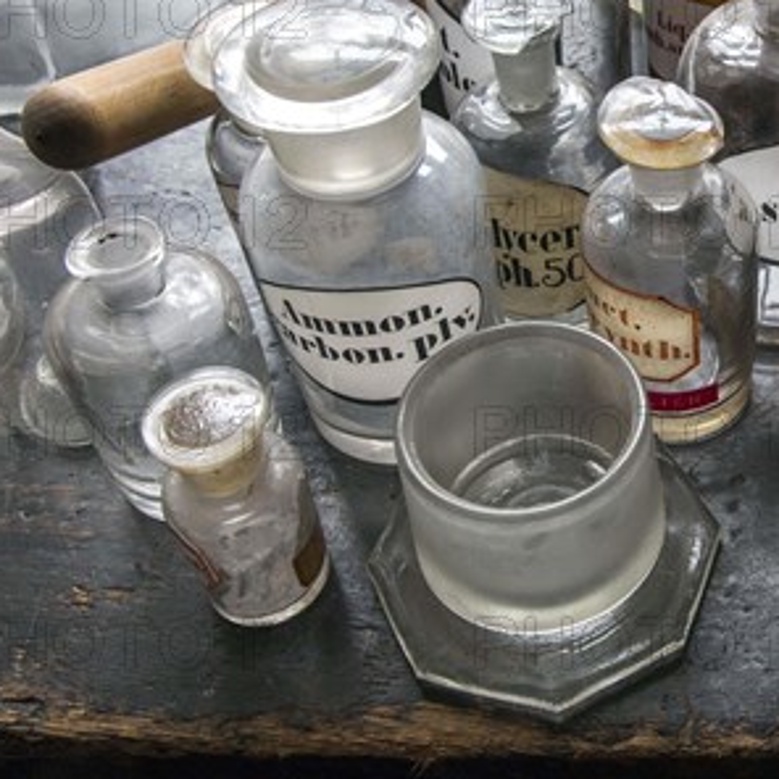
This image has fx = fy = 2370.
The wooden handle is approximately 3.2 cm in width.
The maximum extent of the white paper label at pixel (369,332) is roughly 6.9 cm.
